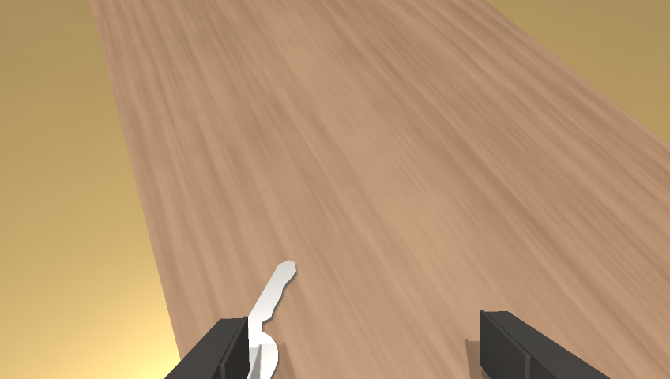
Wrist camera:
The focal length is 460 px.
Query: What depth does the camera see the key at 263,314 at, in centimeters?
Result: 16.2
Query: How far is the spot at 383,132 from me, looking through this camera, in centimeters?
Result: 21.8
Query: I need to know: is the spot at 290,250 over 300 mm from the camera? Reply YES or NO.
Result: NO.
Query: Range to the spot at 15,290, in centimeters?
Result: 17.5
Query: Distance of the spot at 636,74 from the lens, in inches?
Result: 9.3
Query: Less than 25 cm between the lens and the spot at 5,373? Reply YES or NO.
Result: YES.
